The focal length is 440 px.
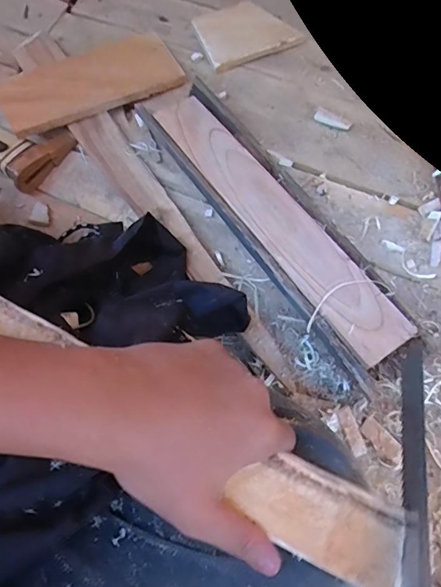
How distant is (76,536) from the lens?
0.26 metres

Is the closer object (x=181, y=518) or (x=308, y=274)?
(x=181, y=518)

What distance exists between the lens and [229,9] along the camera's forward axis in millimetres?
648

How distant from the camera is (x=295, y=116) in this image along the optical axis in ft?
1.95

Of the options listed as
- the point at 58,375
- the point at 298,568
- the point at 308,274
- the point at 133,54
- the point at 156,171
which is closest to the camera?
the point at 58,375

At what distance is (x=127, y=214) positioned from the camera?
21.42 inches

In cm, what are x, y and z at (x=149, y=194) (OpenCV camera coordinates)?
(-8.5, -11.8, 52.1)

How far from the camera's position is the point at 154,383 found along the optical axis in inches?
8.60

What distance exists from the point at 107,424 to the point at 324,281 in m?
0.29

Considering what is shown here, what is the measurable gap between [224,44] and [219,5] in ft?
0.28

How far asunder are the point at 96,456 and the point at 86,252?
229mm

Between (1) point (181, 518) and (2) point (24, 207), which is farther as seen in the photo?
(2) point (24, 207)

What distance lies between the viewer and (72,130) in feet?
1.87

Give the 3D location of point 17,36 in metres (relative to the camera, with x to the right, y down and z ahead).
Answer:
(-0.300, -0.381, 0.645)

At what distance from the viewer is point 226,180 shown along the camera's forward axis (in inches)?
19.40

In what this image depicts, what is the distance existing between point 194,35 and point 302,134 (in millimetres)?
226

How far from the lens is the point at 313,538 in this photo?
0.24 metres

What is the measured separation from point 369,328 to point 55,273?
0.947 feet

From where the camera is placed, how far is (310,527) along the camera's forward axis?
24.4 centimetres

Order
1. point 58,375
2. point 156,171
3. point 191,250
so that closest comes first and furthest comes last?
point 58,375 < point 191,250 < point 156,171

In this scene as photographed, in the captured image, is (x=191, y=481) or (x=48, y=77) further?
(x=48, y=77)

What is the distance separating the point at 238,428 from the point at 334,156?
1.470 ft

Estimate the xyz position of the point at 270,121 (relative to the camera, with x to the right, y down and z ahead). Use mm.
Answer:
(67, -233, 591)
